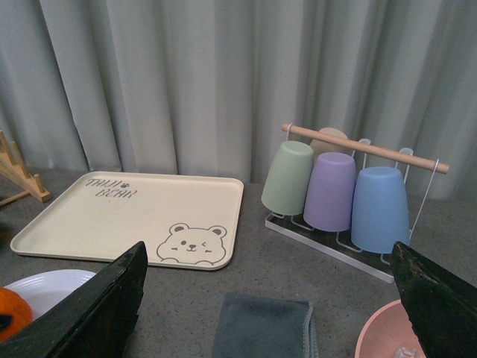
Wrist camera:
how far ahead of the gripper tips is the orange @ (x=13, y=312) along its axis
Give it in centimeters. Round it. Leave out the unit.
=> 14
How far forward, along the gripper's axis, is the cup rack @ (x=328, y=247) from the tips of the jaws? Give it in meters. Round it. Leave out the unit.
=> 0.29
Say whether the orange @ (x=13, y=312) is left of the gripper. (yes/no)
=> Yes
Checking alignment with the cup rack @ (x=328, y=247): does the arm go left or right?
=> right
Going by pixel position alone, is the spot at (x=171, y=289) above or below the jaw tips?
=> Below
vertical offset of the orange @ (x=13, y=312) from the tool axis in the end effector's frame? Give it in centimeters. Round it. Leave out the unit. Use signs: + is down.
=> 23
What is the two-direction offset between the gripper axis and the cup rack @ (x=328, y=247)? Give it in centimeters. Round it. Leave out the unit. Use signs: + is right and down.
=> (14, 27)
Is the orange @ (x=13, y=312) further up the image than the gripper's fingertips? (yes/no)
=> No
